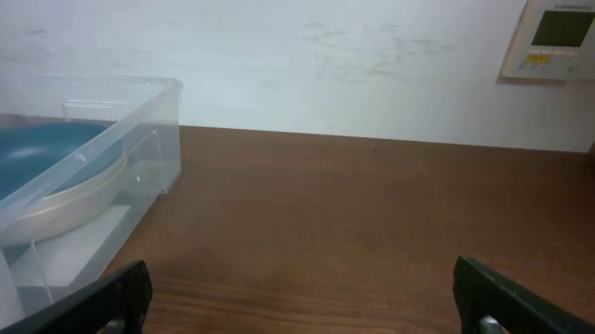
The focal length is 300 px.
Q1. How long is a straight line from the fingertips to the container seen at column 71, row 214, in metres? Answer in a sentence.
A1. Measured from the fingertips, the container seen at column 71, row 214 is 0.302 m away.

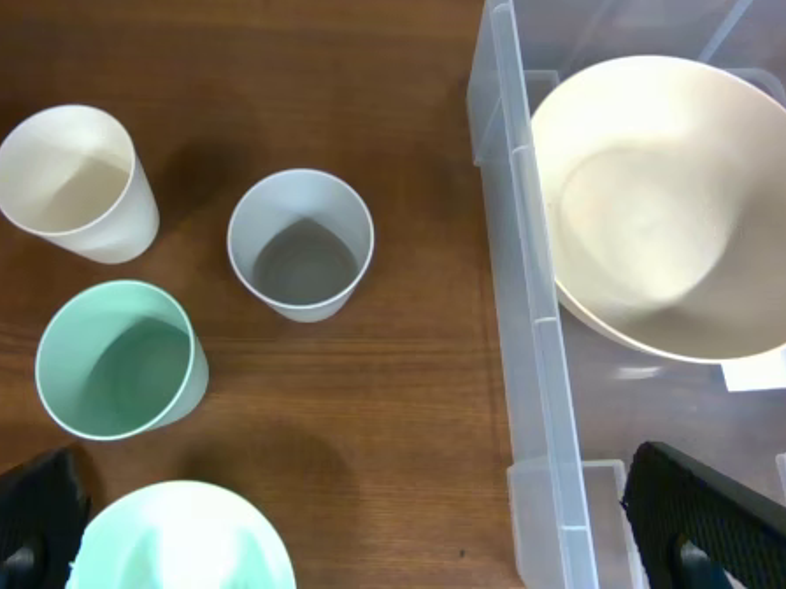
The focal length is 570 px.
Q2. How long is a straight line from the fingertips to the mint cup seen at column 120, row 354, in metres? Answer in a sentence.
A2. Measured from the fingertips, the mint cup seen at column 120, row 354 is 0.290 m away.

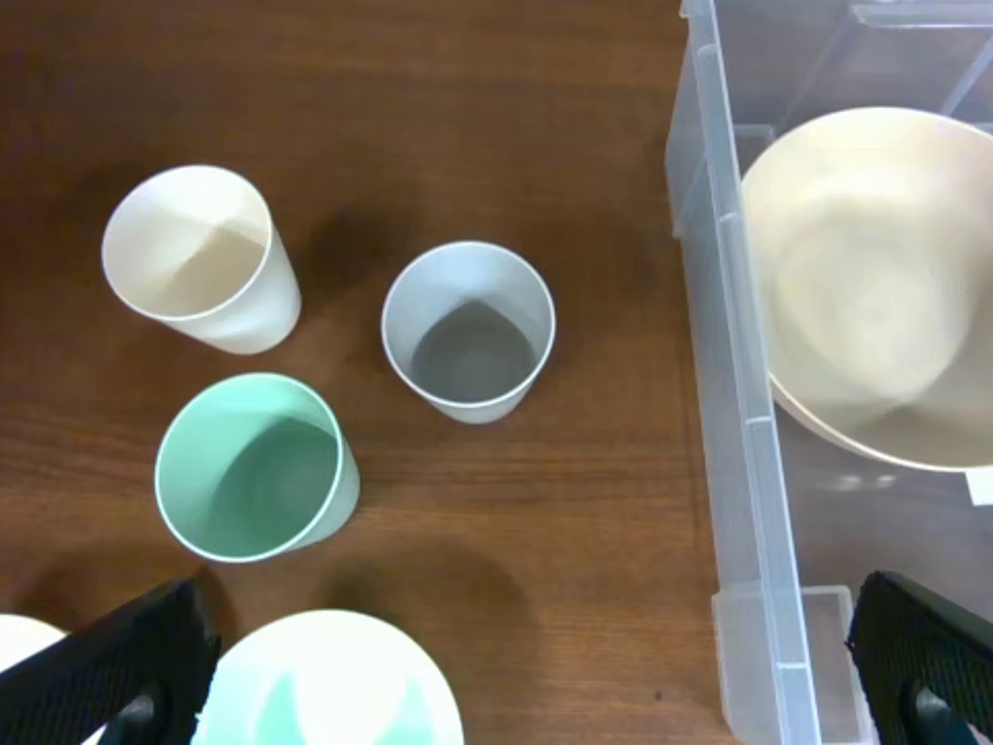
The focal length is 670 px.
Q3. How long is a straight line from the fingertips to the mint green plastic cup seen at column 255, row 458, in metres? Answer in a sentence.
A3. Measured from the fingertips, the mint green plastic cup seen at column 255, row 458 is 0.288 m away.

